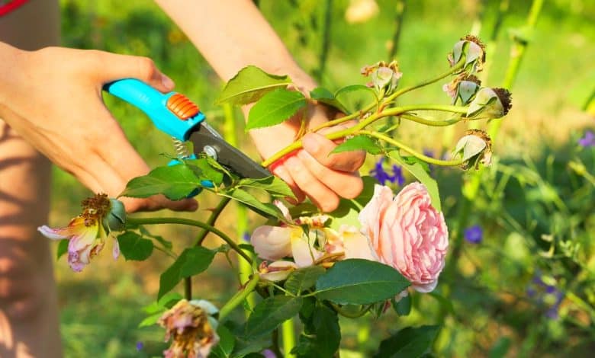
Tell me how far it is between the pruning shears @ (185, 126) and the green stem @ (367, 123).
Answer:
18.2 centimeters
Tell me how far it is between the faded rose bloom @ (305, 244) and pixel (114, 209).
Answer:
18.8 centimeters
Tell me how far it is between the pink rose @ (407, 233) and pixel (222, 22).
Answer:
32.8 centimeters
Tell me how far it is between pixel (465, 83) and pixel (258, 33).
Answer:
31.7 centimeters
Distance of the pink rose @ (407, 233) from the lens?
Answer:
100.0 centimeters
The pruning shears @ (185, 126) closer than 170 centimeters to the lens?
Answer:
yes
